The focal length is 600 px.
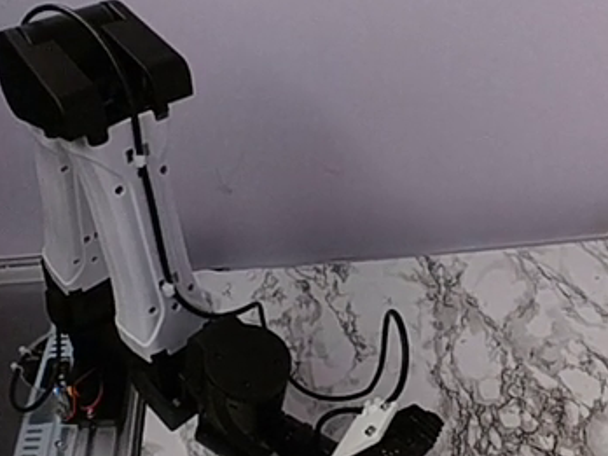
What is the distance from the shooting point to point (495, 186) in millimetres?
828

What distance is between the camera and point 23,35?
0.351m

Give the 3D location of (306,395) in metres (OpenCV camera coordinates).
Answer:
(0.001, 0.170, 0.599)

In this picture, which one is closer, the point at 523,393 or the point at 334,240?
the point at 523,393

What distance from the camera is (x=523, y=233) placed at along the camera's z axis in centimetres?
87.2

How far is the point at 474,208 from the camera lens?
842mm

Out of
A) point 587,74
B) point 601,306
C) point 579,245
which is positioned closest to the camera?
point 601,306

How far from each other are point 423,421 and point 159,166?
23.2 cm

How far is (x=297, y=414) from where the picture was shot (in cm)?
57.7

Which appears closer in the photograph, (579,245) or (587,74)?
(587,74)

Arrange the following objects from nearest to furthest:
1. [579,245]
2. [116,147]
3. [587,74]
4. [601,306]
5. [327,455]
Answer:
1. [116,147]
2. [327,455]
3. [601,306]
4. [587,74]
5. [579,245]

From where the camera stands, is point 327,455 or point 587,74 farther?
point 587,74

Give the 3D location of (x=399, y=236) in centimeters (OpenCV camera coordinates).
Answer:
(13.6, 1.3, 85.4)

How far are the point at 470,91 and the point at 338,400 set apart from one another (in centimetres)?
43.0

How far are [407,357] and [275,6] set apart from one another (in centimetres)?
43.0

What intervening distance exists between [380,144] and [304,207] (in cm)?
13.3

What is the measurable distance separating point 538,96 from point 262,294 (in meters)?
0.453

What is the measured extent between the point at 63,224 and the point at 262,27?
34.3 cm

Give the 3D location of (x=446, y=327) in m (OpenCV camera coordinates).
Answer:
(0.164, 0.116, 0.679)

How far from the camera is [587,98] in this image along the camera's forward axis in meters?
0.769

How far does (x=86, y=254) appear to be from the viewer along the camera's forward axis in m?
0.518

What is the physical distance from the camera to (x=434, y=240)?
2.826 ft

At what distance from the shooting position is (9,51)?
353 millimetres
